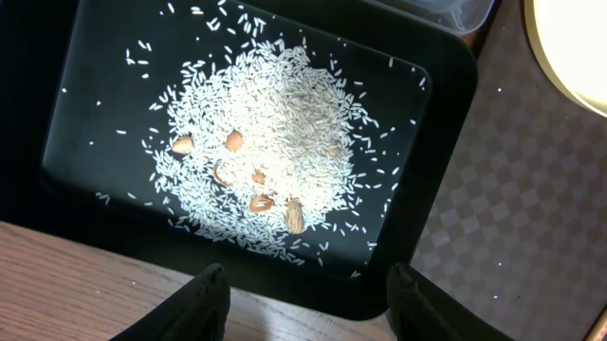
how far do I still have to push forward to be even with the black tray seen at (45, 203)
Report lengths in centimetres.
Approx. 10.8 cm
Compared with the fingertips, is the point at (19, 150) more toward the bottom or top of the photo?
Top
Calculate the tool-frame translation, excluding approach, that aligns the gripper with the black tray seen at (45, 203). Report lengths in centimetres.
Left: 18.0 cm; down: 4.1 cm
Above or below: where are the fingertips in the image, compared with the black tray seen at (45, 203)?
Below
